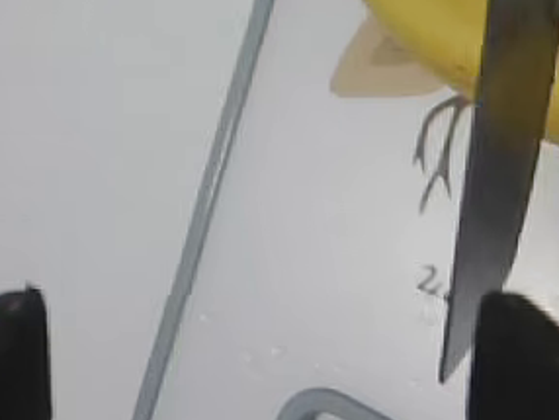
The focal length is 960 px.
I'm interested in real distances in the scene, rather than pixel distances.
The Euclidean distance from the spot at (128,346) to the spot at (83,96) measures 10.2 centimeters.
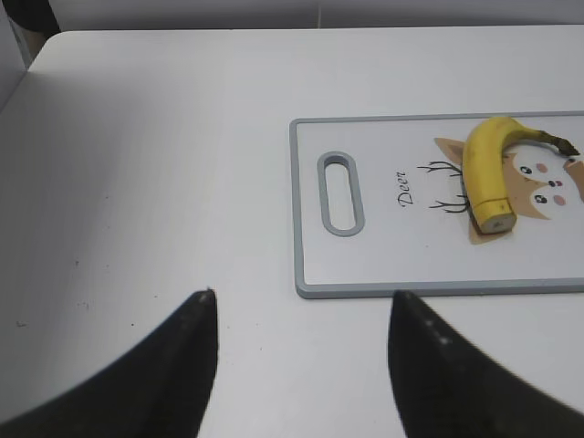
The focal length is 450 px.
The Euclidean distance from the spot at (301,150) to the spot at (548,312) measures 28.0 centimeters.
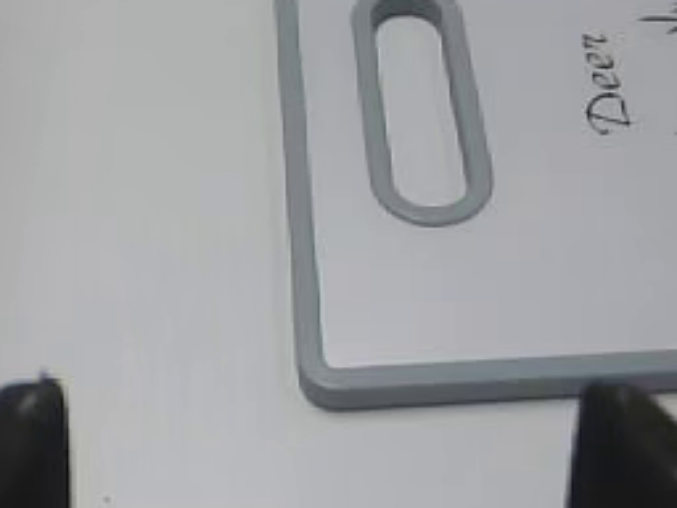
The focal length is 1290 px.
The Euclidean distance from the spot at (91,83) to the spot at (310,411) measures 15.5 centimeters.
